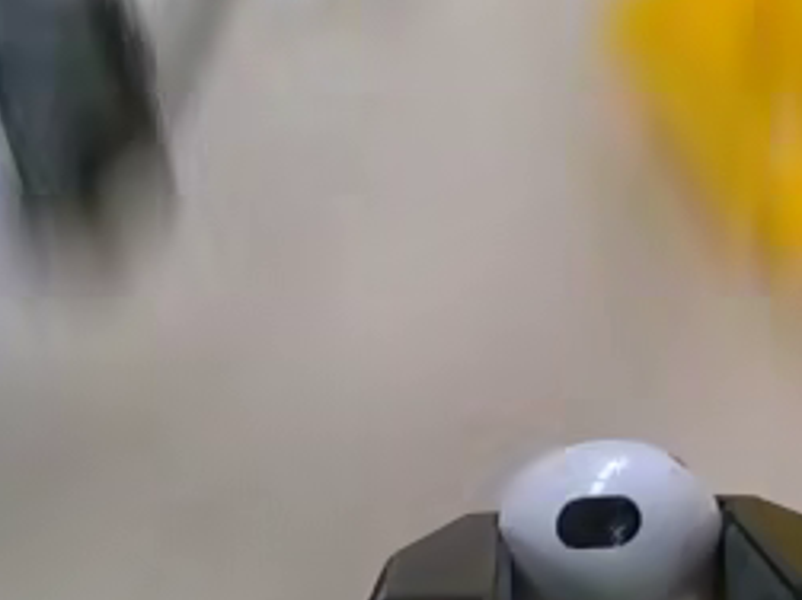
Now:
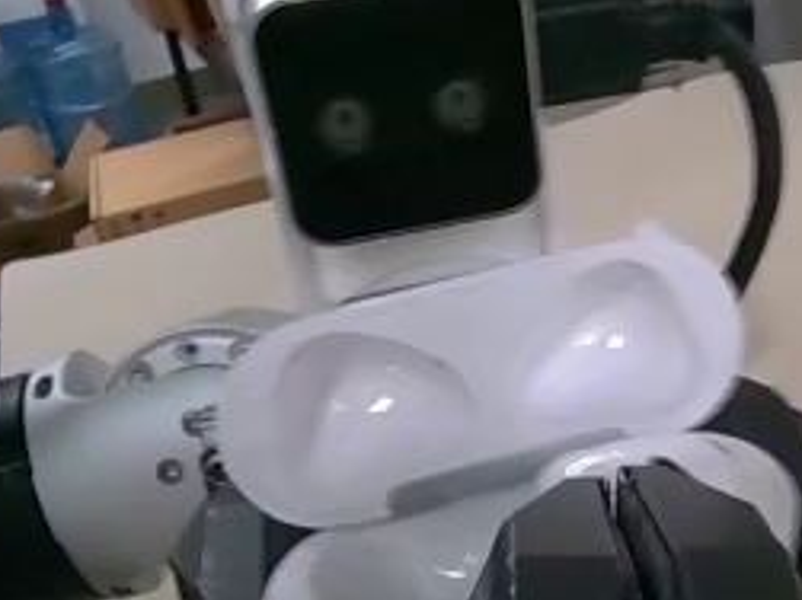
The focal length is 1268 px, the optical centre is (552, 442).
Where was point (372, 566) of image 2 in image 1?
moved
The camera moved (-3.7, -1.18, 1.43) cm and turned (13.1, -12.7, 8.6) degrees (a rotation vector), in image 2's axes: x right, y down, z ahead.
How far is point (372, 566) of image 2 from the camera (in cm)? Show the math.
Same point in image 1: it moved, so can't triangulate
Depth by eye ≈ 13.2 cm
